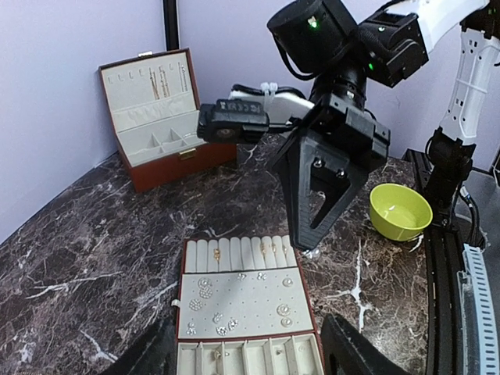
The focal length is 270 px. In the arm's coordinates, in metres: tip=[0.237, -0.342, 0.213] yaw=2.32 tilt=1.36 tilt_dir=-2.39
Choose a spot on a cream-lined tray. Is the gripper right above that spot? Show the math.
Cream-lined tray: pixel (245, 320)
Spot straight below the gripper: below the image
Gap right in the image ≈ -0.005 m
Gap up in the image ≈ 0.092 m
Image right, in the arm's axes = (cos(yaw), sin(yaw)) = (cos(2.32), sin(2.32)) = (-0.681, 0.732)
Image up, in the arm's axes = (-sin(yaw), cos(yaw)) = (-0.732, -0.681)
Move = gap right × image right + gap up × image up = -0.005 × (-0.681, 0.732) + 0.092 × (-0.732, -0.681) = (-0.064, -0.066) m
New position = tip + move = (0.237, -0.342) + (-0.064, -0.066) = (0.173, -0.408) m
Length of the move = √((-0.064)² + (-0.066)²) = 0.092 m
Lined up (within 0.02 m)? 0.092 ≥ 0.02, so no
